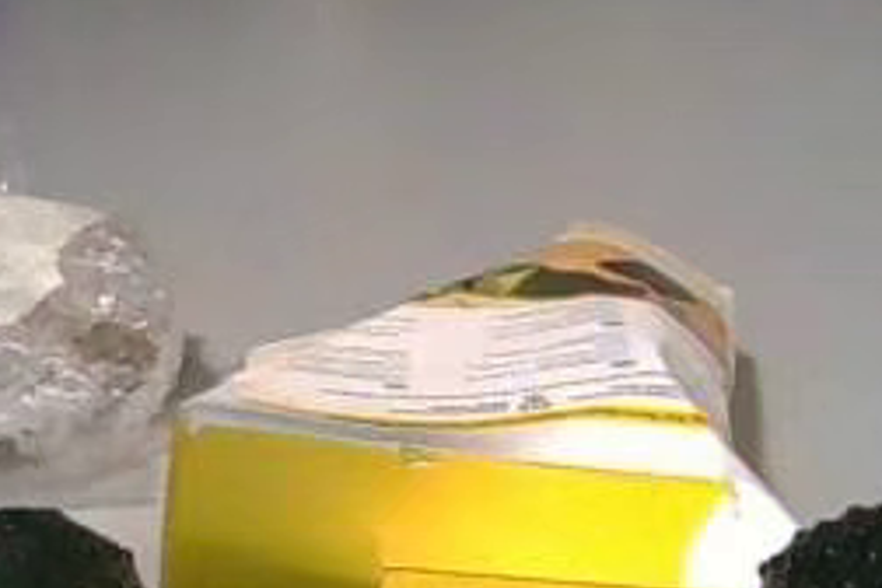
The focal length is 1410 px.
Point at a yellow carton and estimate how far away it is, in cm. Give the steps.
Position in the image: (484, 484)
Endpoints: (178, 423), (753, 476)
Size in the image = sqrt((753 - 178)**2 + (476 - 423)**2) = 577 px
Physical size ~ 8.3 cm
Distance from the camera = focal length * physical size / size in the image = 1410 * 8.3 / 577 = 20.3 cm
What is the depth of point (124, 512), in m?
0.331
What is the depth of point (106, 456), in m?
0.346
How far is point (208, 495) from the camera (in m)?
0.201
